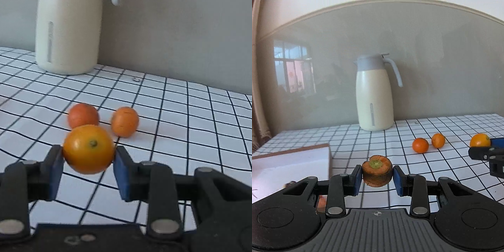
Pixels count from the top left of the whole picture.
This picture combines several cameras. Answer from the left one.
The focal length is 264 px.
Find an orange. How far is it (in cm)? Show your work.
Position in the image: (89, 149)
Edges: (89, 124), (89, 174)
Span in pixels = 174 - 124 = 50 px
Physical span ≈ 2.8 cm
Depth = focal length × physical span / span in pixels = 264 × 2.8 / 50 = 14.8 cm
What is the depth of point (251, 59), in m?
0.498
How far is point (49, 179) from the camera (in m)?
0.097
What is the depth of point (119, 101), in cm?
44.2
